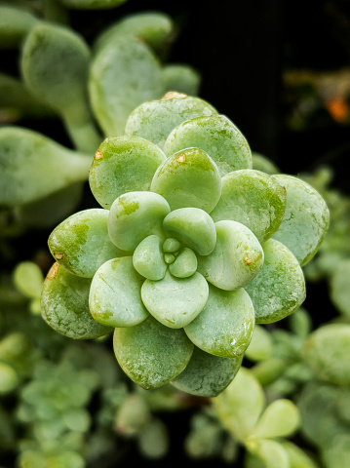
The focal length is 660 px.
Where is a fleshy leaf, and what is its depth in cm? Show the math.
Location: (61, 78)
Edges: (39, 22), (90, 150)
Size in pixels = √((90 − 39)² + (150 − 22)²) = 138 px
Physical size ≈ 4.4 cm
Distance from the camera = focal length × physical size ÷ size in pixels = 660 × 4.4 ÷ 138 = 21.0 cm
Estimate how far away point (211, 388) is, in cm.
15.6
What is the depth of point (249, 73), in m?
0.278
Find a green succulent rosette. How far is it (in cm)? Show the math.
Location: (178, 248)
Edges: (146, 388), (211, 107)
Size in pixels = √((211 − 146)² + (388 − 107)²) = 288 px
Physical size ≈ 6.4 cm
Distance from the camera = focal length × physical size ÷ size in pixels = 660 × 6.4 ÷ 288 = 14.7 cm
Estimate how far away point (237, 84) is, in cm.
28.1
